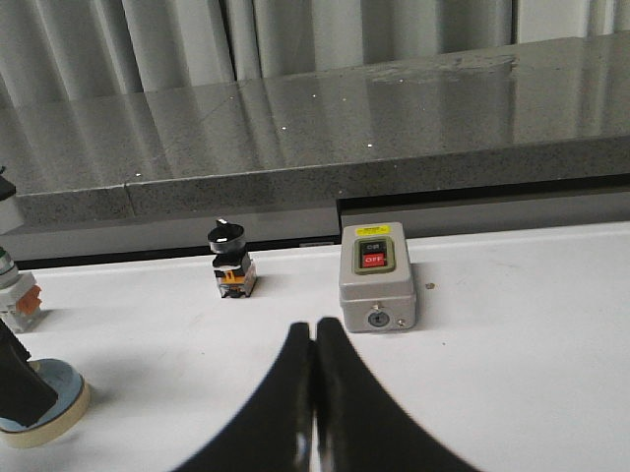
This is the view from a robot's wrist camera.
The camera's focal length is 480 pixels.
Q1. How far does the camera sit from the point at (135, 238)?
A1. 56.2 cm.

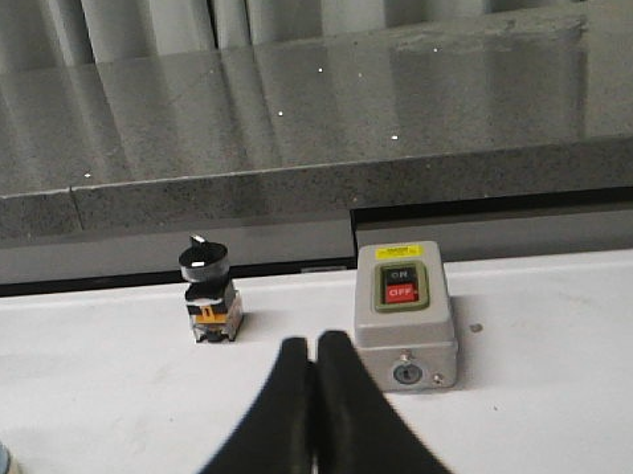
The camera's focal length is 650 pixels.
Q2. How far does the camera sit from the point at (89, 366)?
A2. 46.9 cm.

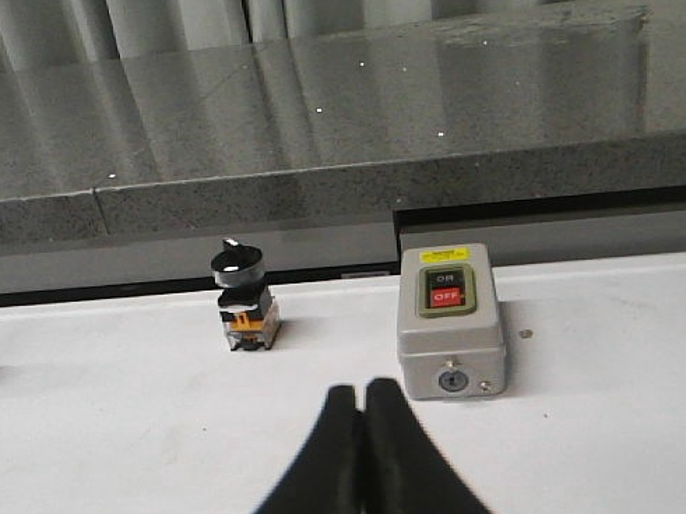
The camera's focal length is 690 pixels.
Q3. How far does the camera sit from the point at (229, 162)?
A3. 53.6 cm.

